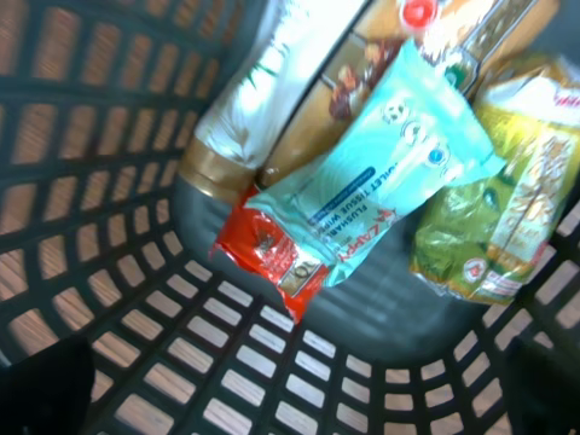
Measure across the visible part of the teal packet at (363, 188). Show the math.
Actual span ≈ 12.2 cm
Opposite edges: (297, 249), (462, 97)
Span in pixels = √((462 − 297)² + (249 − 97)²) = 224 px
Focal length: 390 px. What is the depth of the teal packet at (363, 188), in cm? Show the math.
Depth = focal length × actual span / span in pixels = 390 × 12.2 / 224 = 21.2 cm
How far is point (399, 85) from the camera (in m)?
0.199
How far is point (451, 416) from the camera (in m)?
0.229
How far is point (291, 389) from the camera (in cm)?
23.7
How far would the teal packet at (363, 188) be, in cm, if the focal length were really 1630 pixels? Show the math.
Depth = focal length × actual span / span in pixels = 1630 × 12.2 / 224 = 88.8 cm
